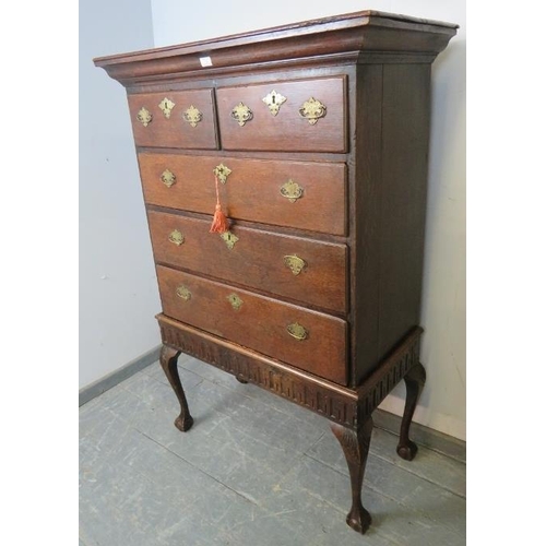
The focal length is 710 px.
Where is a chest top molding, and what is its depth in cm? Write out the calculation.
Location: (287, 46)
Edges: (97, 66), (454, 26)
Size in the image = sqrt((454 - 97)^2 + (66 - 26)^2) = 359 px
True size: about 95.2 cm
Distance = focal length * true size / size in the image = 710 * 95.2 / 359 = 188.3 cm
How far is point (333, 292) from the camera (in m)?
2.045
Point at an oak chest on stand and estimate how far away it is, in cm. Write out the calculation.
Location: (292, 212)
Edges: (270, 28), (353, 526)
Size in the image = sqrt((353 - 270)^2 + (526 - 28)^2) = 505 px
True size: about 150.1 cm
Distance = focal length * true size / size in the image = 710 * 150.1 / 505 = 211.0 cm
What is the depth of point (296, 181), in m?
1.994
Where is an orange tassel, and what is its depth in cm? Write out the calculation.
Location: (218, 216)
Edges: (216, 177), (220, 233)
Size in the image = sqrt((220 - 216)^2 + (233 - 177)^2) = 56 px
True size: about 17.1 cm
Distance = focal length * true size / size in the image = 710 * 17.1 / 56 = 216.8 cm
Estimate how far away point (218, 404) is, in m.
2.988
